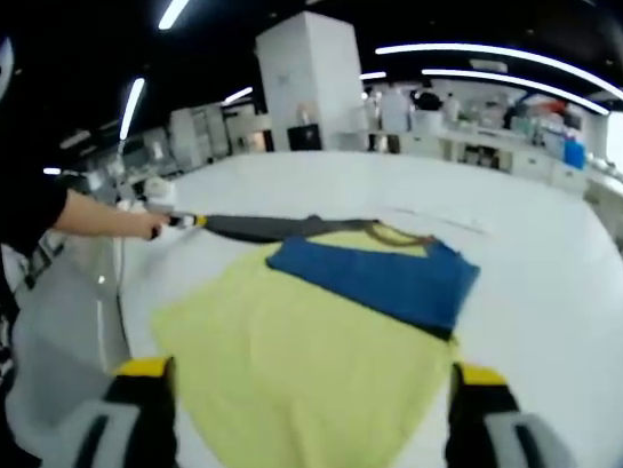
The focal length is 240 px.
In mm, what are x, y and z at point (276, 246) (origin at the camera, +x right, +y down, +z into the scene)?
(-61, 22, 413)

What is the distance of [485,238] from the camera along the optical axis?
318 millimetres

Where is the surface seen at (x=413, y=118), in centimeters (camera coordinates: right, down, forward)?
(99.1, -114.2, 202.4)

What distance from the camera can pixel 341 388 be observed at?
0.611 feet

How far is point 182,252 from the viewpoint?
47.4 cm

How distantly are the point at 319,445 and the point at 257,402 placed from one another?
74 mm

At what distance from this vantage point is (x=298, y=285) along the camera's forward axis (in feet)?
1.05

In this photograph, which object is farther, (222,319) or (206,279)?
(206,279)

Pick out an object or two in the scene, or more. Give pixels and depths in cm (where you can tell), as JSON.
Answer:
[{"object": "white table", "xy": [551, 286]}, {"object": "yellow garment", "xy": [300, 343], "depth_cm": 23.9}, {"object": "dark sleeve", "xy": [265, 227], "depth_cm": 48.2}]

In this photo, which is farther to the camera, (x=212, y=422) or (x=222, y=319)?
(x=222, y=319)

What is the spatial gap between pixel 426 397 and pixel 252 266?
0.31m

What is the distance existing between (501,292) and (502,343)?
0.255 ft

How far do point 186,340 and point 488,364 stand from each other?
35.2cm

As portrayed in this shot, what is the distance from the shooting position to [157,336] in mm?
272

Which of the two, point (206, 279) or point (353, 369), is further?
point (206, 279)

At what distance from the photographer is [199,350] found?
246mm

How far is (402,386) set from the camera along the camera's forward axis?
174mm

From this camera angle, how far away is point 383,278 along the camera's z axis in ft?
0.97
